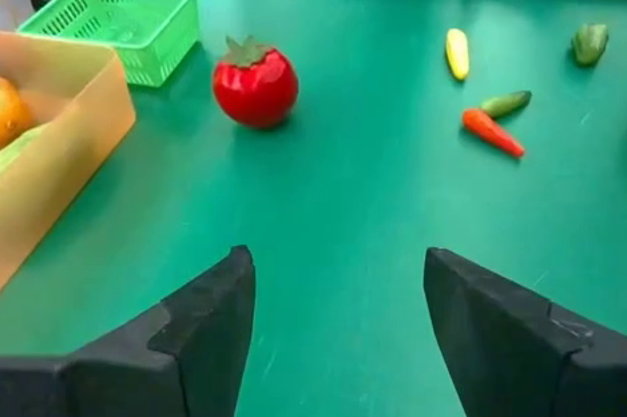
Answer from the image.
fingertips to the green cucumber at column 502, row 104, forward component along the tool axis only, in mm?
255 mm

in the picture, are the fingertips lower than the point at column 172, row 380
no

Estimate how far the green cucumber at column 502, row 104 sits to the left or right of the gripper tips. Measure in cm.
15.0 cm to the right

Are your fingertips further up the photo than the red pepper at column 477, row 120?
no

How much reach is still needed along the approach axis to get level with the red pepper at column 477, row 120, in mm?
241 mm

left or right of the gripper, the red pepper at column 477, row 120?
right

